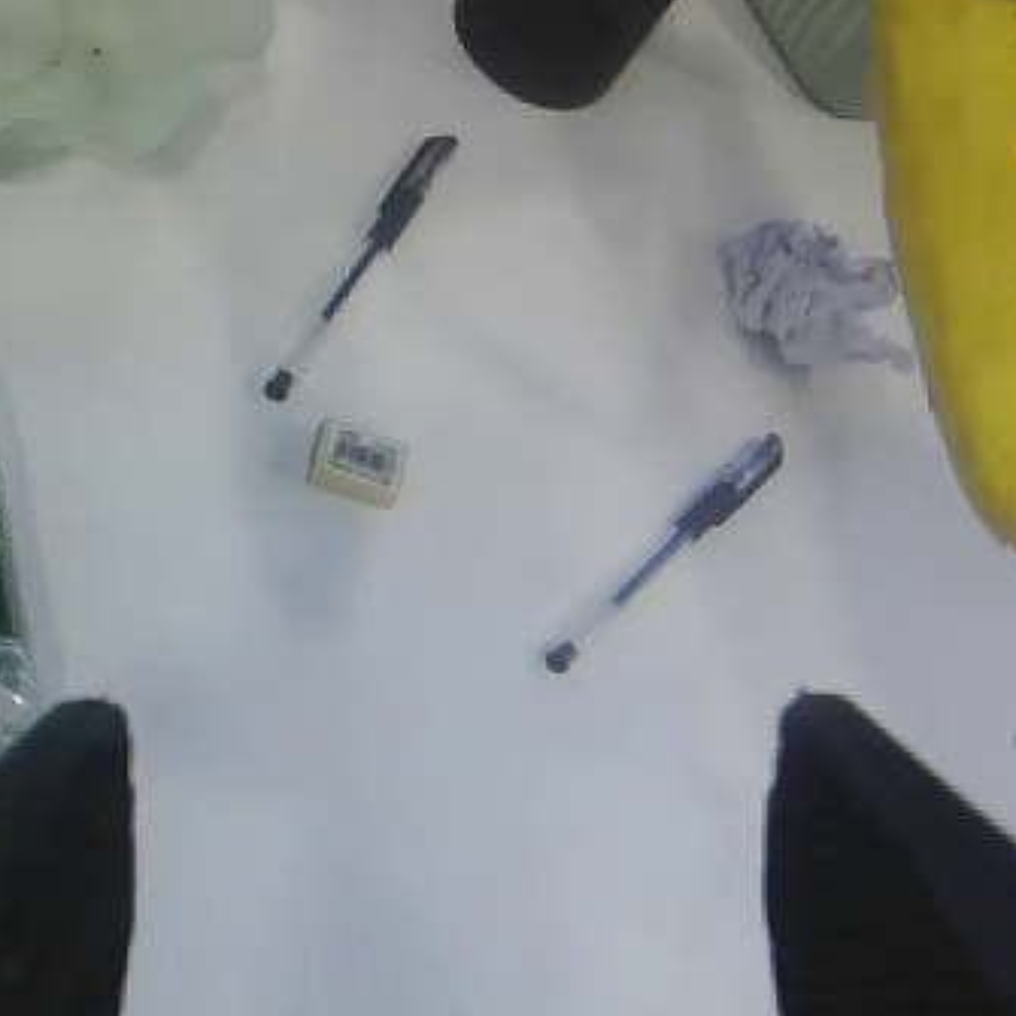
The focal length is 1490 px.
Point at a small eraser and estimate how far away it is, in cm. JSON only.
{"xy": [359, 462], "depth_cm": 50.8}
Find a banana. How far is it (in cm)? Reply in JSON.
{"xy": [981, 204], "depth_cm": 31.5}
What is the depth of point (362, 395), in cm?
53.6
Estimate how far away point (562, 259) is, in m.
0.606
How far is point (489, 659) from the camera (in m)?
0.505
